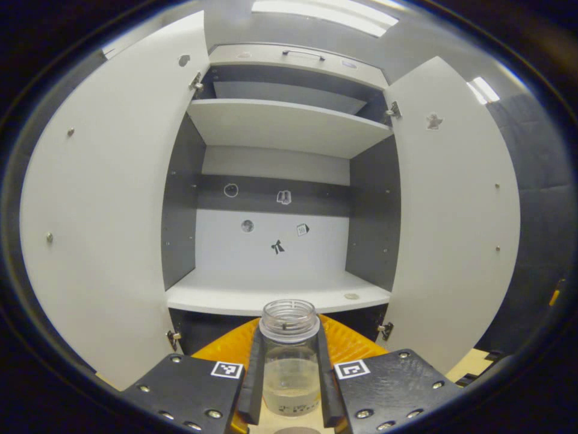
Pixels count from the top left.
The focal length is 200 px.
(1) Which is the far one, the cabinet near x=282, y=174 or the bottle near x=289, y=356? Reply in plain English.
Solution: The cabinet lies farther out.
(2) Compare the depth of pixel x=385, y=323 and pixel x=231, y=230; which is closer to the camera? Reply in plain English.
Solution: Pixel x=385, y=323 is the nearer one.
(3) how far away is pixel x=385, y=323 from pixel x=231, y=230
Reply in plain English.
Solution: They're about 537 millimeters apart.
(4) What's the distance to pixel x=330, y=236 from the camera position? Reply in plain English.
Solution: Estimated at 647 millimeters.
(5) 740 millimeters — is pixel x=236, y=202 closer than that to the camera? Answer yes or no.
Solution: Yes
(6) From where the camera is, is pixel x=363, y=303 the more distant one compared to pixel x=125, y=204? Answer yes or no.
Solution: Yes
(7) Camera distance of pixel x=166, y=322? Reply in plain English.
Solution: Maybe 259 millimeters.
